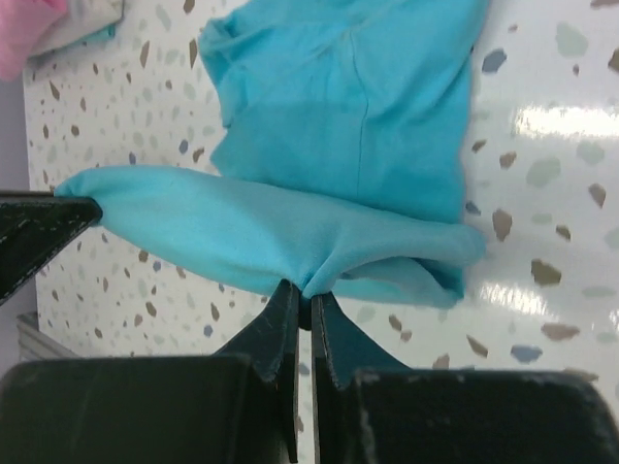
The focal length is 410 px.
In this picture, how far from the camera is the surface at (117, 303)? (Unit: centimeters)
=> approx. 52.3 cm
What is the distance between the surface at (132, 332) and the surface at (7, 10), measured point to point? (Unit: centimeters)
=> approx. 36.4 cm
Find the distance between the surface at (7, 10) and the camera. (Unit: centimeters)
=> approx. 37.1 cm
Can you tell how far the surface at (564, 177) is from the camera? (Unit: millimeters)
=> approx. 245 mm
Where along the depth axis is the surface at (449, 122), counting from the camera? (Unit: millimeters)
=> approx. 271 mm
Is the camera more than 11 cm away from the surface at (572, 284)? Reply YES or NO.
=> YES
